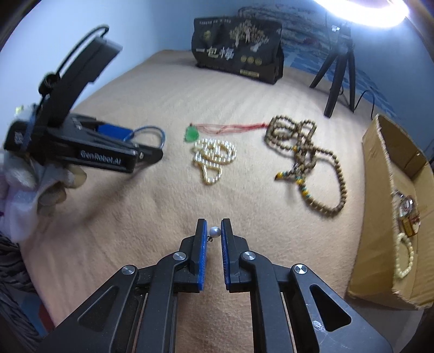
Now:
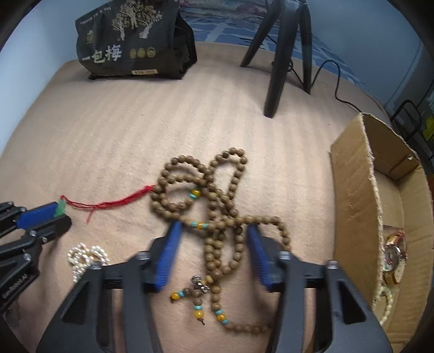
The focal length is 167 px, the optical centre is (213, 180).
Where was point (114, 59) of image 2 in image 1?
[226, 58]
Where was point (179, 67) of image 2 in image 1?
[274, 77]
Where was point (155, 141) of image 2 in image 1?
[265, 108]
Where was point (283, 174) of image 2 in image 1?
[334, 141]
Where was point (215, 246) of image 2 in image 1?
[302, 155]
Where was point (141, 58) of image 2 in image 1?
[249, 64]
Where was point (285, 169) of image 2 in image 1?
[335, 140]
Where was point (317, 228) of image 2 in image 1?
[354, 171]
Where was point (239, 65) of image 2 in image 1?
[309, 86]
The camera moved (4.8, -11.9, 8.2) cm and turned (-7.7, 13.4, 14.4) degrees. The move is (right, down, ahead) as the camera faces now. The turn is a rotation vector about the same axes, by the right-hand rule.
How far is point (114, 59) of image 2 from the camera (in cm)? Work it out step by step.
Match in image 1: (226, 58)
Lens distortion: too large to triangulate
Depth ≈ 18.2 cm
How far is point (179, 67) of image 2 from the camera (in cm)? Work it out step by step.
Match in image 1: (274, 77)
Lens distortion: too large to triangulate
Depth ≈ 19.2 cm
